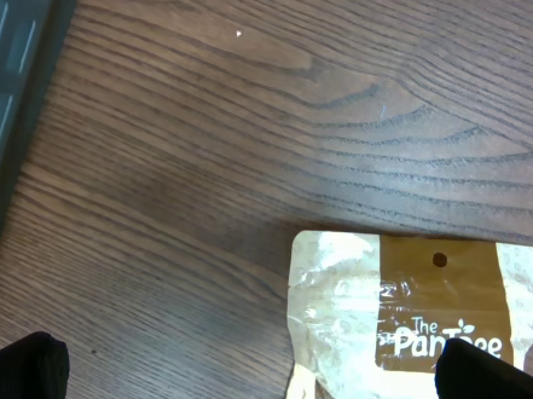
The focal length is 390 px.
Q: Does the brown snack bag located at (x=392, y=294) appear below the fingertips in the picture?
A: No.
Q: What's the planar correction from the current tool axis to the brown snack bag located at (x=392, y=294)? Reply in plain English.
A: Go 7.1cm to the right and 4.4cm down.
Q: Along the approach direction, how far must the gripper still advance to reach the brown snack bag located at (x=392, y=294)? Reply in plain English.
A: The brown snack bag located at (x=392, y=294): 8.2cm.
